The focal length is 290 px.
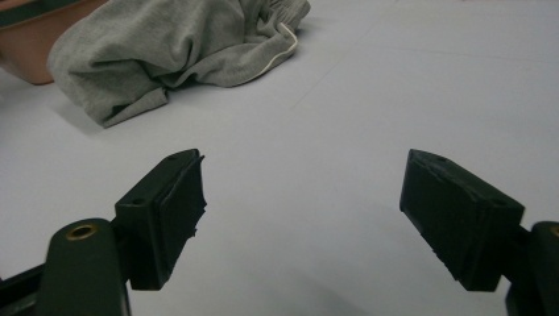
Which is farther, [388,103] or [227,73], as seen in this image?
[227,73]

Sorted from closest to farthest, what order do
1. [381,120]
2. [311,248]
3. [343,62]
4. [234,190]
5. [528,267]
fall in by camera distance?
[528,267] < [311,248] < [234,190] < [381,120] < [343,62]

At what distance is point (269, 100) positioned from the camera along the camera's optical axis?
25.7 cm

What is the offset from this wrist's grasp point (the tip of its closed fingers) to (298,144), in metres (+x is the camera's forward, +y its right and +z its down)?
(0.097, 0.005, -0.016)

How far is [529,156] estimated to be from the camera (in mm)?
170

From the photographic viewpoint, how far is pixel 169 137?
0.241 meters

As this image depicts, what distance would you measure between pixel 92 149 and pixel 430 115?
10.84 inches

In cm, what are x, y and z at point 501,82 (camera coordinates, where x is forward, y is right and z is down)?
(22.7, 17.8, -6.0)

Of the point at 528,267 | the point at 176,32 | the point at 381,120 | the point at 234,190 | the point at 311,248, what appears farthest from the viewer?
the point at 176,32

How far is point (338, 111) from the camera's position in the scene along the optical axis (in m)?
0.231

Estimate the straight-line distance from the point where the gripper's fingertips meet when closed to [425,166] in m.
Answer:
0.044

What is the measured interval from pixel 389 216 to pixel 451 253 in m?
0.080

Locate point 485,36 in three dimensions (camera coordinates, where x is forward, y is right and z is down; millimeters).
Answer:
(285, 208, -122)

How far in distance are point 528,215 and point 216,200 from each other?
0.554 ft

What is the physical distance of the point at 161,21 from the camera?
0.831 feet

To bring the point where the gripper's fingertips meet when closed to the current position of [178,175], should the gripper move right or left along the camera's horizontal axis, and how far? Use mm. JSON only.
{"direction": "left", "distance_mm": 37}

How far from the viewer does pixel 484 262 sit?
68mm

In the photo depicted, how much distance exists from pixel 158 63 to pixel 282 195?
178 mm

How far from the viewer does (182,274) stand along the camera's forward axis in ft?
0.487

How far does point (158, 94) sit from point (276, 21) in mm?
151

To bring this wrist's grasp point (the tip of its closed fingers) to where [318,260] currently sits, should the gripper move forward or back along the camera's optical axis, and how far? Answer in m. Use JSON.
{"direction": "forward", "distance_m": 0.031}

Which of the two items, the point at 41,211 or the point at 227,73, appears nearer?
the point at 41,211

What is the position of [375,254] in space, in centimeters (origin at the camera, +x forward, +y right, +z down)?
(14.1, 4.7, 4.8)

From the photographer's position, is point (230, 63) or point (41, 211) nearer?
point (41, 211)

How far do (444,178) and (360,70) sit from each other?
217mm

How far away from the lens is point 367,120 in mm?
217

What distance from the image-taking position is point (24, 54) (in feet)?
1.121
